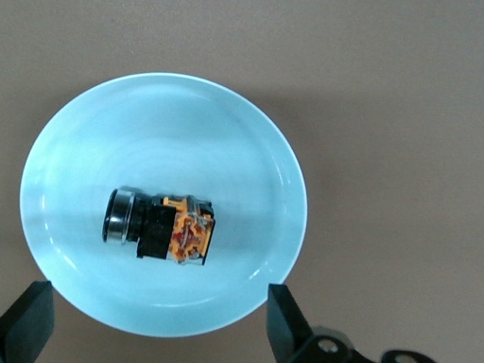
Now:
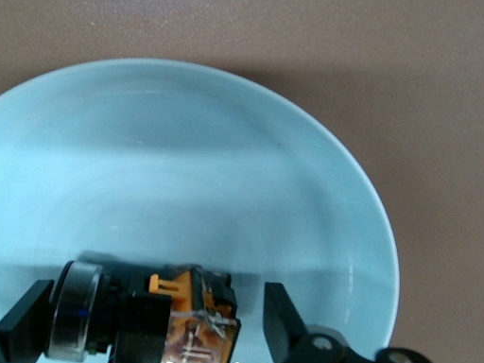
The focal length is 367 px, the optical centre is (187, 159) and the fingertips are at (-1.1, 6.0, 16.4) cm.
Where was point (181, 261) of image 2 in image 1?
[181, 192]
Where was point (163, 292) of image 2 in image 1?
[171, 205]
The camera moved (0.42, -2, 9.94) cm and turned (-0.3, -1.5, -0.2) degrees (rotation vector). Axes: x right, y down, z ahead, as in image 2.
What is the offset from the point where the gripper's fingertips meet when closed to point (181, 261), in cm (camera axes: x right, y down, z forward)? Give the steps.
Same point in image 1: (181, 192)
Lens distortion: small
Without the rotation = (181, 192) rotated by (0.3, 1.5, 0.2) degrees = (190, 190)
Parallax in y = 190 − 261 = -71 px
Pixels from centre = 190 − 159 = 31 px
Depth = (focal length × move down − pixels from centre × move ahead) / parallax = (367 × (-2) − 31 × 9.94) / (-71) = (-734 − 308.14) / (-71) = -1042.14 / (-71) = 14.7 cm
Right of the camera = (x − centre x) × depth / focal length = (181 − 187) × 14.7 / 367 = -0.2 cm
Down from the camera = (y − centre y) × depth / focal length = (261 − 159) × 14.7 / 367 = 4.1 cm
Offset = (right, down, depth) − fingertips = (-0.2, 4.1, 14.7) − (-1.1, 6.0, 16.4) = (0.9, -1.9, -1.7) cm
Would closing now pinch that exact spot? no
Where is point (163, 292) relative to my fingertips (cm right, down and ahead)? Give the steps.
Same point in image 1: (171, 205)
Lens distortion: small
Without the rotation = (171, 205) rotated by (0.3, 1.5, 0.2) degrees = (180, 203)
Parallax in y = 203 − 292 = -89 px
Pixels from centre = 203 − 159 = 44 px
Depth = (focal length × move down − pixels from centre × move ahead) / parallax = (367 × (-2) − 44 × 9.94) / (-89) = (-734 − 437.36) / (-89) = -1171.36 / (-89) = 13.2 cm
Right of the camera = (x − centre x) × depth / focal length = (163 − 187) × 13.2 / 367 = -0.9 cm
Down from the camera = (y − centre y) × depth / focal length = (292 − 159) × 13.2 / 367 = 4.8 cm
Offset = (right, down, depth) − fingertips = (-0.9, 4.8, 13.2) − (-1.1, 6.0, 16.4) = (0.2, -1.2, -3.2) cm
Would closing now pinch that exact spot? maybe
